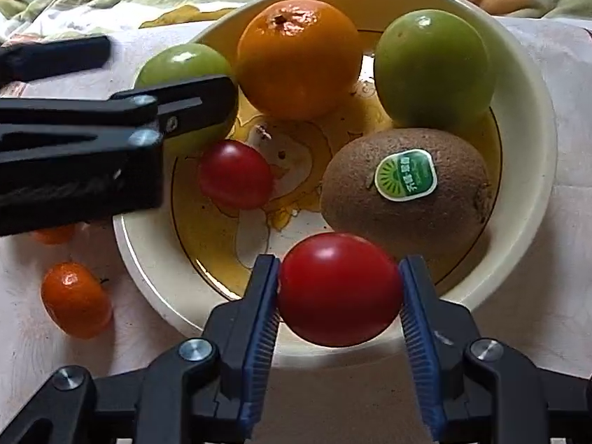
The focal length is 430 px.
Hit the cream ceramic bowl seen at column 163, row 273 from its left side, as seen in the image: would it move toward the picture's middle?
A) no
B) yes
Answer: B
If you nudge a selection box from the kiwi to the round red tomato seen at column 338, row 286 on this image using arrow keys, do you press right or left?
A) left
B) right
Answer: A
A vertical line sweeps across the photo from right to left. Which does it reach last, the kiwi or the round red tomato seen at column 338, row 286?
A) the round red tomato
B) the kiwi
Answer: A
